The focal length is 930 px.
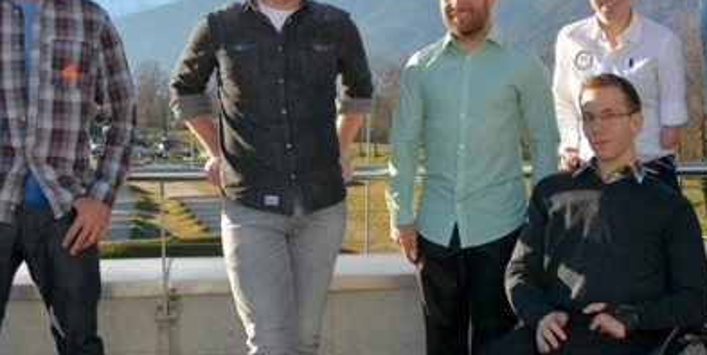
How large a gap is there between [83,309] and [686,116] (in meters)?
2.19

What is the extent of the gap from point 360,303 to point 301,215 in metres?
0.77

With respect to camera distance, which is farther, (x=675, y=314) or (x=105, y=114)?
(x=105, y=114)

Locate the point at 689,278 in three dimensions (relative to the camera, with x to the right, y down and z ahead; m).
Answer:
(1.01, 0.30, 2.74)

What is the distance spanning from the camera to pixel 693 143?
926 inches

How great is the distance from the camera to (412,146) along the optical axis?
3.43 metres

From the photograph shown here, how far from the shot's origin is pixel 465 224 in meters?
3.29

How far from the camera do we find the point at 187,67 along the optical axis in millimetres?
3288

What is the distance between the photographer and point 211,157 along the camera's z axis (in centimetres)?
339

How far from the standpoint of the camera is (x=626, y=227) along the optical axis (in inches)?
111

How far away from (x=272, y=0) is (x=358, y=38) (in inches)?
13.2

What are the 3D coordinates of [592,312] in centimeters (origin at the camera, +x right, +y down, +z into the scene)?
(71, 40, 274)

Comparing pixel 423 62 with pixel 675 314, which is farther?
pixel 423 62

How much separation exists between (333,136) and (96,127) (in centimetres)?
82

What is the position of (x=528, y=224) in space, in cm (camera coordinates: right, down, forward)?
(57, 15, 304)

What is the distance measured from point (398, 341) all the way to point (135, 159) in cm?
132

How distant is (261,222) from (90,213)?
21.7 inches

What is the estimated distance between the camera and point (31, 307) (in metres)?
3.72

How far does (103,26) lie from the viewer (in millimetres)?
3216

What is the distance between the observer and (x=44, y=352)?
375 centimetres
